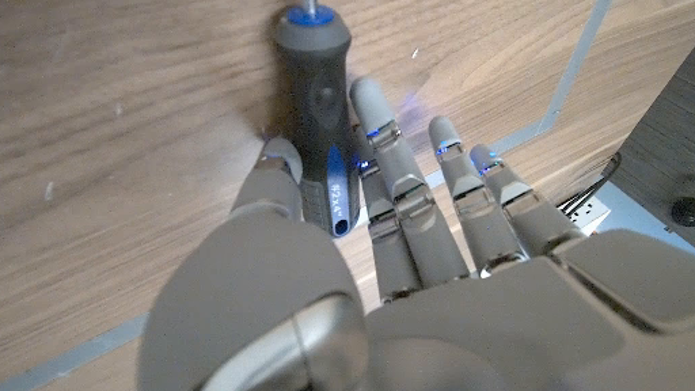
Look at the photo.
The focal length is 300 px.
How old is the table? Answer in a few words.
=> Can't tell from the photo.
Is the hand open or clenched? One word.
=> Open
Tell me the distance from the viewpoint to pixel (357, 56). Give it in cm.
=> The range from the camera to pixel (357, 56) is 13.1cm.
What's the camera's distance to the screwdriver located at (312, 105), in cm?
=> As far as I can tell, the screwdriver located at (312, 105) is 11.0cm from the camera.
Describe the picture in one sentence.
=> A grey robotic hand reaches toward a black and blue screwdriver on a wood-grain surface marked with strips of tape.
